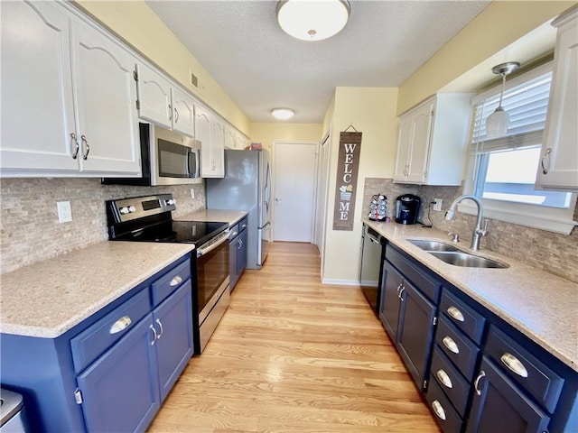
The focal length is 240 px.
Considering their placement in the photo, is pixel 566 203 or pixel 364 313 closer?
pixel 566 203

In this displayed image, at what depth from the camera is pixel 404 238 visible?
203 centimetres

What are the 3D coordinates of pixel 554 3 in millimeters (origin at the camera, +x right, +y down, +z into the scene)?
(1214, -975, 1089)

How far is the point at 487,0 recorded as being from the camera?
144 cm

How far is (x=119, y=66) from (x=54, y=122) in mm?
603

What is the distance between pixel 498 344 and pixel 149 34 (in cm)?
255

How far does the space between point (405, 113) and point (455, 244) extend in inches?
60.7

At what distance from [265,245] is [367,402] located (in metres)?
2.60

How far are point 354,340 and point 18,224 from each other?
2320mm

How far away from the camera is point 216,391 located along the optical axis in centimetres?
155

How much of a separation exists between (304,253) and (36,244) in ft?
12.0

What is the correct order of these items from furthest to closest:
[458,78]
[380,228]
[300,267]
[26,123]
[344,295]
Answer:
1. [300,267]
2. [344,295]
3. [380,228]
4. [458,78]
5. [26,123]

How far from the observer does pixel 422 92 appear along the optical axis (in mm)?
2252

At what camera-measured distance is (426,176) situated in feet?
7.11

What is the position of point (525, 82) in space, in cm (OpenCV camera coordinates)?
(154, -88, 156)

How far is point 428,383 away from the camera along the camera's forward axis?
1429mm

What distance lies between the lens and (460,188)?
2174 millimetres

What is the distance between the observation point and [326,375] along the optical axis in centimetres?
171

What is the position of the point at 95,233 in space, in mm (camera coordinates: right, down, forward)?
(-1239, 107, 1525)

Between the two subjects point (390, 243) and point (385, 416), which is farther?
point (390, 243)

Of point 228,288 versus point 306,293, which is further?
point 306,293

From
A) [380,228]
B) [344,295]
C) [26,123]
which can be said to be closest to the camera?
[26,123]

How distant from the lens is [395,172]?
2850mm
